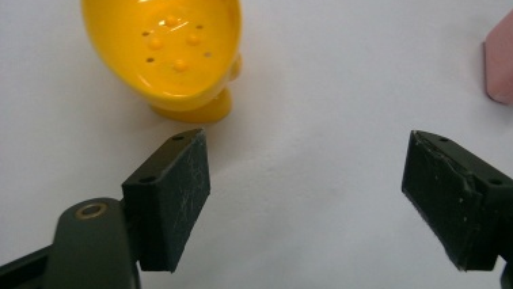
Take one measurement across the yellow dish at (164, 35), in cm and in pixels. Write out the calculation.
Real size ≈ 6.1 cm
Edge pixels: (101, 57), (239, 57)
Apparent size = 239 - 101 = 138 px
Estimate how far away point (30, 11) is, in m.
0.192
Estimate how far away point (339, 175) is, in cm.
17.9
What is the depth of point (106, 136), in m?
0.163
